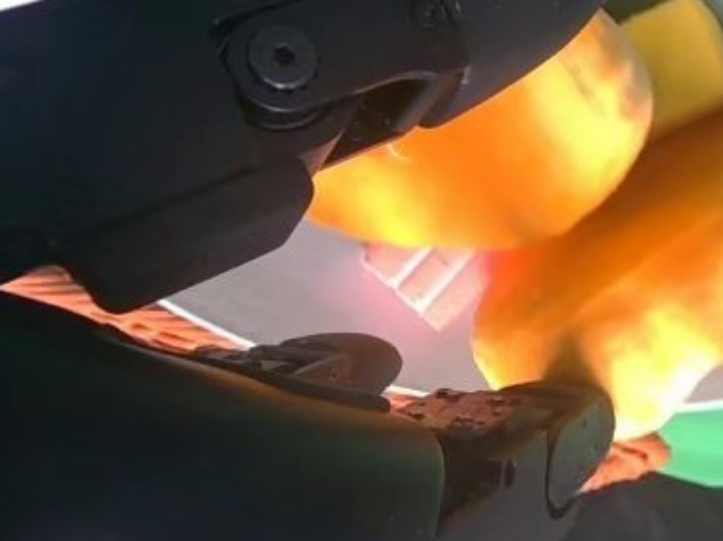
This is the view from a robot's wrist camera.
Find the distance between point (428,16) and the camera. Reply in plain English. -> The depth of point (428,16) is 8.7 centimetres.
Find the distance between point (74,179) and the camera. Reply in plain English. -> The depth of point (74,179) is 7.1 centimetres.
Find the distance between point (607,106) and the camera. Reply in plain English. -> The depth of point (607,106) is 13.1 centimetres.
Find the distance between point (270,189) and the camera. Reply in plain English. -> The depth of point (270,189) is 8.1 centimetres.
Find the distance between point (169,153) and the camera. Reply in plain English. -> The depth of point (169,153) is 7.5 centimetres.
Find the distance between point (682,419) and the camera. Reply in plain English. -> The depth of point (682,419) is 48.6 centimetres.
